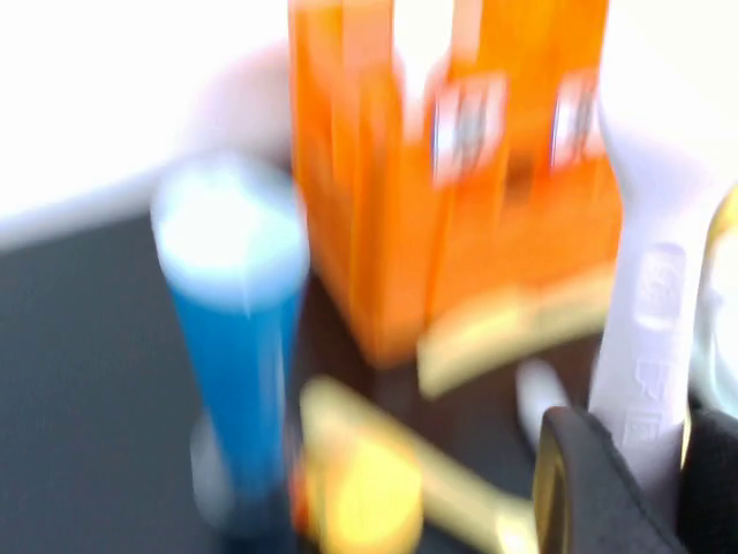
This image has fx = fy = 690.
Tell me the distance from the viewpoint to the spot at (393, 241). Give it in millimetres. 307 millimetres
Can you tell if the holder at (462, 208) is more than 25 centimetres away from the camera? yes
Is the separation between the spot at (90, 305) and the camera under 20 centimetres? no
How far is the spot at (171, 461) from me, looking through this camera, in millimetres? 334 millimetres
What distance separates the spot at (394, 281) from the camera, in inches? 12.8 inches
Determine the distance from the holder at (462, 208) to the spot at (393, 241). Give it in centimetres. 3.5 centimetres
